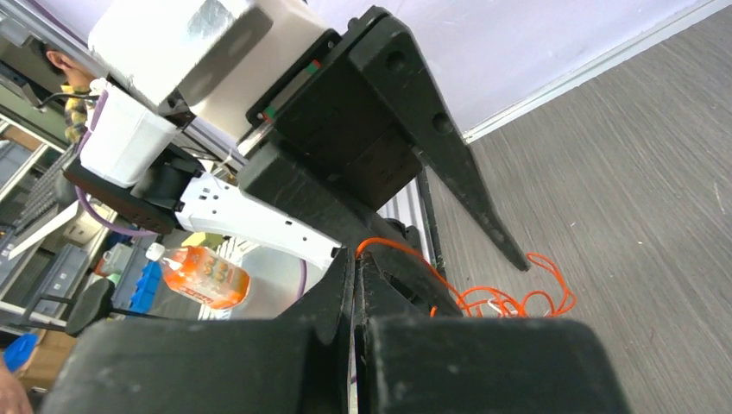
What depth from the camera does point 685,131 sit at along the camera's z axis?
0.414m

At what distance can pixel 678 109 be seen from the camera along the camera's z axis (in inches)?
17.04

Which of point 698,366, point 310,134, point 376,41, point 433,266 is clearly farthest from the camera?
point 433,266

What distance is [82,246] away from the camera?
11.787ft

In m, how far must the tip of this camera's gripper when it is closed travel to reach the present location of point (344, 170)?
0.048

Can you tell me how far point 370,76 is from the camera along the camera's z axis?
0.432ft

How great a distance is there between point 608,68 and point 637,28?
0.386ft

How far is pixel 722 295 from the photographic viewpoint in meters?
0.321

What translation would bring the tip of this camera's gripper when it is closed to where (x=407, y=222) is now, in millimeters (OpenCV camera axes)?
(79, 0, 460)

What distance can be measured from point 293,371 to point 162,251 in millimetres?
755

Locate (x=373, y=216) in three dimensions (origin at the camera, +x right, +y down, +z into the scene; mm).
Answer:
(6, 3, 187)

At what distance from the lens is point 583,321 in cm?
37.6

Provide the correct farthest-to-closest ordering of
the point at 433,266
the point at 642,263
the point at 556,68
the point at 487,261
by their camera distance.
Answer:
the point at 556,68, the point at 433,266, the point at 487,261, the point at 642,263

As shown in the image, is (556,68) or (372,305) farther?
(556,68)

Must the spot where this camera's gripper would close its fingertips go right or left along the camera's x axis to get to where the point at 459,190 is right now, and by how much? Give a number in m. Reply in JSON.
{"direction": "right", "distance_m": 0.045}

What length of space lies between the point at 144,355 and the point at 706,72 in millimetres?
612

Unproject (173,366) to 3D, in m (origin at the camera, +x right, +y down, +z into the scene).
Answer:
(-0.016, 0.013, 0.031)

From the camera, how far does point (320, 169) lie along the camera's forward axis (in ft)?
0.545

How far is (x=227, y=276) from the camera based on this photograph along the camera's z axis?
74.1 centimetres

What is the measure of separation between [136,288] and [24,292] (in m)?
0.969

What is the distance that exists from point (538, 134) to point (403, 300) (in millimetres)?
530

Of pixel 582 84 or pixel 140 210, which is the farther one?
pixel 582 84

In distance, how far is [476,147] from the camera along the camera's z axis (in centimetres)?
60.9

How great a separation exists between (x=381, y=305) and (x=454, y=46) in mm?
599

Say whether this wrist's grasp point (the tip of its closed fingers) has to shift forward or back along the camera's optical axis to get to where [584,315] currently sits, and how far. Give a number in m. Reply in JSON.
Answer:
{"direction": "forward", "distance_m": 0.229}

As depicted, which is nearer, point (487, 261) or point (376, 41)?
point (376, 41)

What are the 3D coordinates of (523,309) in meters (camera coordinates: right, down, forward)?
(0.182, 0.110, 0.418)
